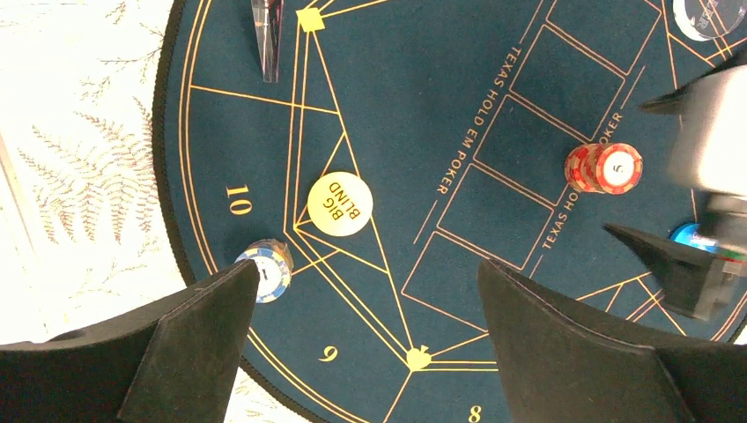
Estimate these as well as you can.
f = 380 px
A crop window starts centred on the image; to move it farther from the red-edged chip at 618,169, should it slide right or left? left
If the red-edged chip at 618,169 were turned to face toward the yellow-orange disc, which way would it face in the image, left or right? left
